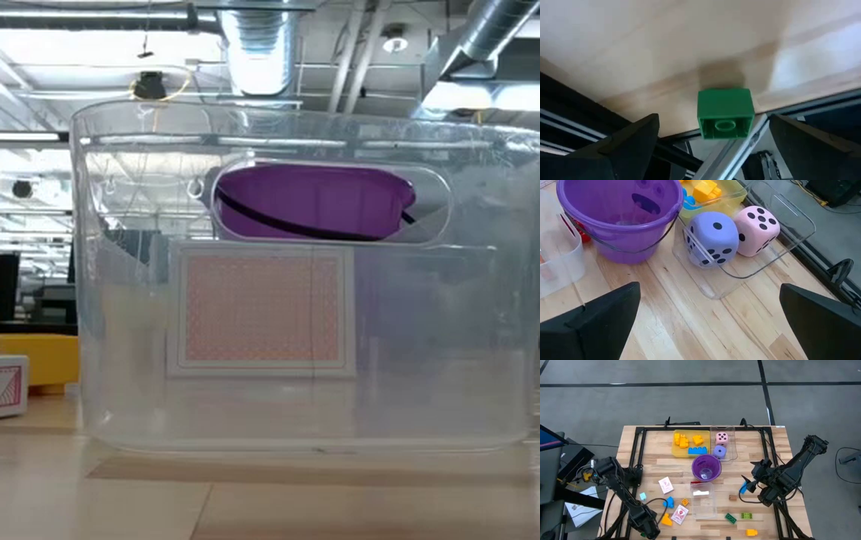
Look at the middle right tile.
Tell me how far the end effector's fingertips are from the pink die near (758, 230).
a. 446 mm
b. 190 mm
c. 291 mm
d. 124 mm
c
How far does the hand need to go straight ahead to be even with the purple die near (709, 239)?
a. 151 mm
b. 105 mm
c. 74 mm
d. 217 mm
d
